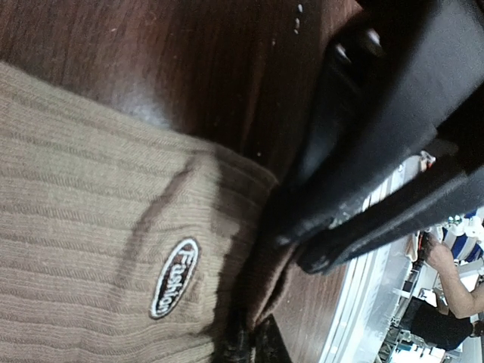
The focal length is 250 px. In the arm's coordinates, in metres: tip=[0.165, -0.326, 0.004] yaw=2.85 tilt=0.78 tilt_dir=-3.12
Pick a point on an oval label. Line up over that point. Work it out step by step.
Oval label: pixel (177, 271)
Going straight down, the gripper lands at: (249, 319)
Gap right in the picture ≈ -0.028 m
Gap up in the picture ≈ 0.034 m
Picture right, in the arm's axes = (cos(yaw), sin(yaw)) = (cos(2.85), sin(2.85)) = (-0.958, 0.287)
Picture up, in the arm's axes = (-sin(yaw), cos(yaw)) = (-0.287, -0.958)
Move = gap right * picture right + gap up * picture up = -0.028 * (-0.958, 0.287) + 0.034 * (-0.287, -0.958) = (0.017, -0.041) m
New position = tip + move = (0.165, -0.326) + (0.017, -0.041) = (0.182, -0.367) m
Length of the move = sqrt(0.017^2 + (-0.041)^2) = 0.044 m
Lined up to begin with (within 0.02 m)? 0.044 >= 0.02, so no
